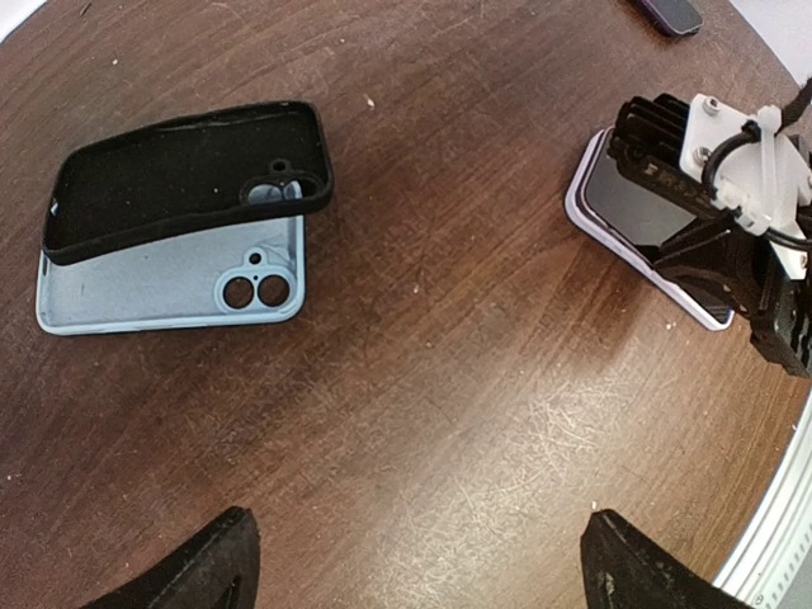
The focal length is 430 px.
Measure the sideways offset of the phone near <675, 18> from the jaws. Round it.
23 cm right
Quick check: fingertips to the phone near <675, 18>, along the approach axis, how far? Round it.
31 cm
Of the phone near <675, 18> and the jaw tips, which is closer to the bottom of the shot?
the jaw tips
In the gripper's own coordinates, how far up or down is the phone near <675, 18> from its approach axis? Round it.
22 cm up
